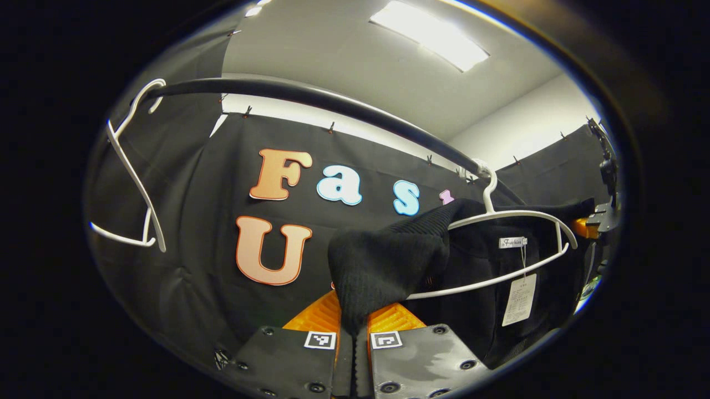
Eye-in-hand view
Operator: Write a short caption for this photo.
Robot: A robot gripper holds part of a black knit garment near white hangers on a rail.
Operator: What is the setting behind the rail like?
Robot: An indoor space hung with black cloth
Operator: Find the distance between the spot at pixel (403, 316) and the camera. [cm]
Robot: 8.9 centimeters
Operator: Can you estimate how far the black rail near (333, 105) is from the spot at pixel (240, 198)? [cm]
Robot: 67.9 centimeters
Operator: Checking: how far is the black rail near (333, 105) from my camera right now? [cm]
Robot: 13.2 centimeters
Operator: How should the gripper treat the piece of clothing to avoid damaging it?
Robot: Grip gently and avoid stretching the knit
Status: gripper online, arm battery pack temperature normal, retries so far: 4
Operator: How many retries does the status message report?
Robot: 4 retries
